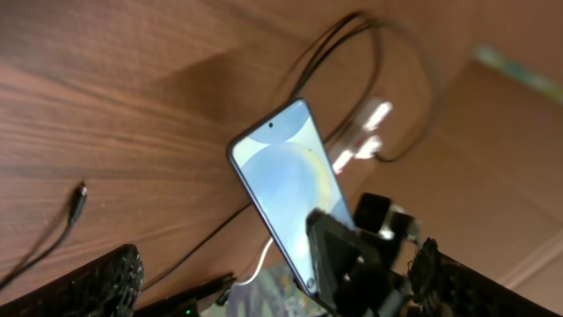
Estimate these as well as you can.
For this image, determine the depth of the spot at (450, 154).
~773 millimetres.
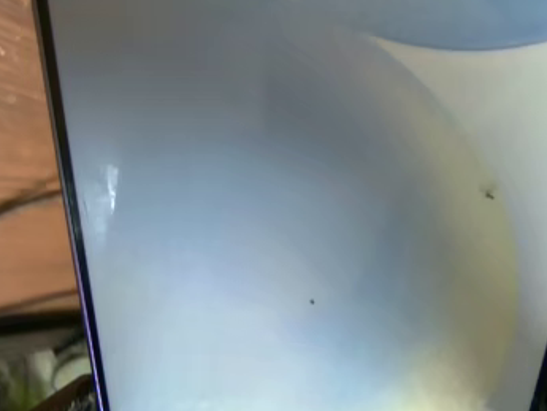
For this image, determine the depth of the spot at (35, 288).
~417 millimetres.
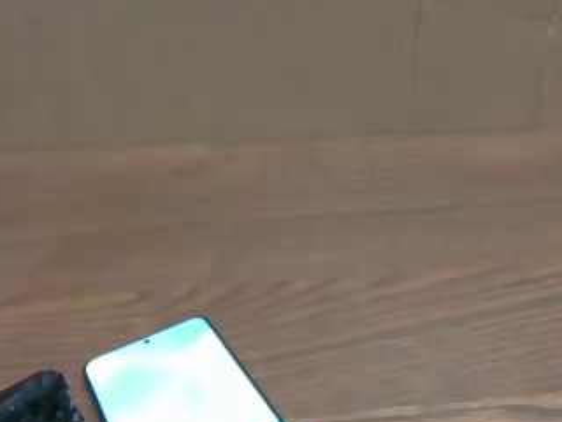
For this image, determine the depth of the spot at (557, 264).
~400 millimetres.
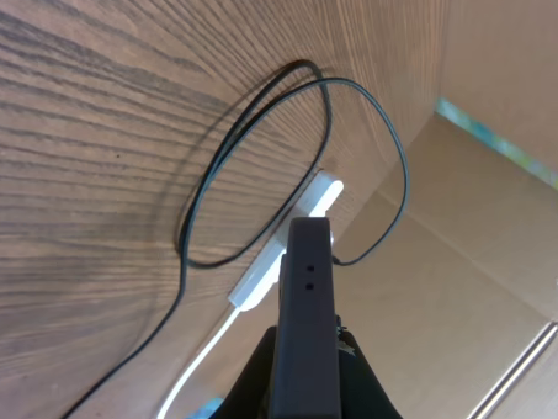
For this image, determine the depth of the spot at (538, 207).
~735 millimetres.
